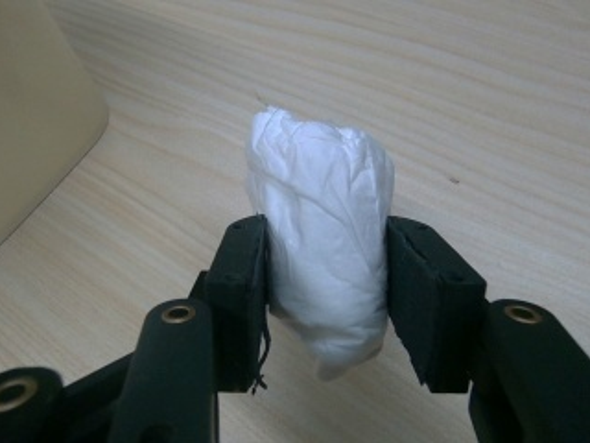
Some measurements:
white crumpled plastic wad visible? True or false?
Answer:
true
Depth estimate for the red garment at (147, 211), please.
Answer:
can't see any red garment
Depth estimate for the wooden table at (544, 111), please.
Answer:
17.6 cm
